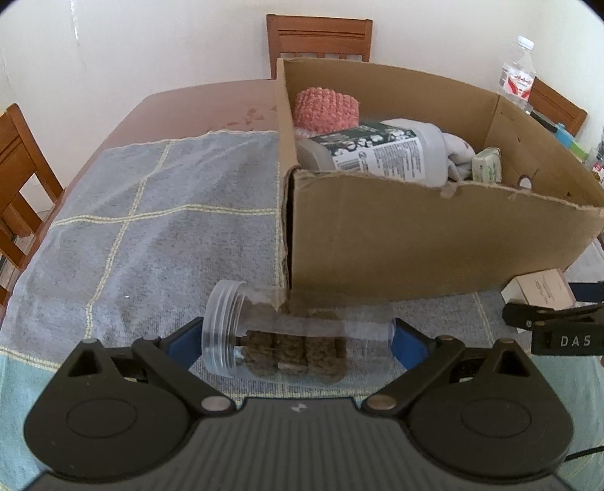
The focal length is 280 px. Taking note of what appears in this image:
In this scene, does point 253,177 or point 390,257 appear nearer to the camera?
point 390,257

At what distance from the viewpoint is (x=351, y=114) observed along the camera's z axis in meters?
0.230

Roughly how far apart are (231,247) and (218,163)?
0.118 meters

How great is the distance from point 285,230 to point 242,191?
14.1cm

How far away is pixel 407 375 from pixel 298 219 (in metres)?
0.074

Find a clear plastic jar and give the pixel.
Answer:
(294, 351)

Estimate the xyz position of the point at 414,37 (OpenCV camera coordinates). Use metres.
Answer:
(0.460, -0.865, 0.799)

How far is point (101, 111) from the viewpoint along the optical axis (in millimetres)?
887

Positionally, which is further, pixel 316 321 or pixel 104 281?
pixel 104 281

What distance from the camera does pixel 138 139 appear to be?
0.335 metres

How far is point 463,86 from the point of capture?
0.248 m

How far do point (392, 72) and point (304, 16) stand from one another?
0.798m

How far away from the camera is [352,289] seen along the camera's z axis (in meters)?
0.162

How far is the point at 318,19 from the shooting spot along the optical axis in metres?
0.732

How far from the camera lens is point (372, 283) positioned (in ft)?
0.513

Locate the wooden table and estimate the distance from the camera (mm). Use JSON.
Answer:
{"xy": [196, 106], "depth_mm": 407}

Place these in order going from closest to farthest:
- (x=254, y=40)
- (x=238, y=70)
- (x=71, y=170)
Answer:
(x=254, y=40) < (x=238, y=70) < (x=71, y=170)

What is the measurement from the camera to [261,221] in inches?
9.02

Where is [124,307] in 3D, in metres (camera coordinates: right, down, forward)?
(-0.124, 0.038, 0.170)

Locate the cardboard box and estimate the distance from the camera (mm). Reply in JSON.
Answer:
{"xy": [415, 242], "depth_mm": 127}
